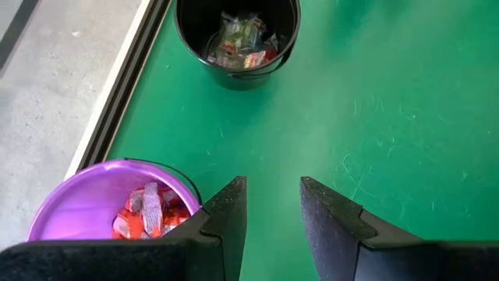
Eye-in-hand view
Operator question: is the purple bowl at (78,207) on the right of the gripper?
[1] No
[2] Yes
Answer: [1] No
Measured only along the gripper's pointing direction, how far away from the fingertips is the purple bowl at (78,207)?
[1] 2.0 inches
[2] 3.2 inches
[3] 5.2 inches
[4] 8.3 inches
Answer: [3] 5.2 inches
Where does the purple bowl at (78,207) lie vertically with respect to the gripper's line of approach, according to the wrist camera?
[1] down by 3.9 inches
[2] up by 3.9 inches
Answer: [1] down by 3.9 inches
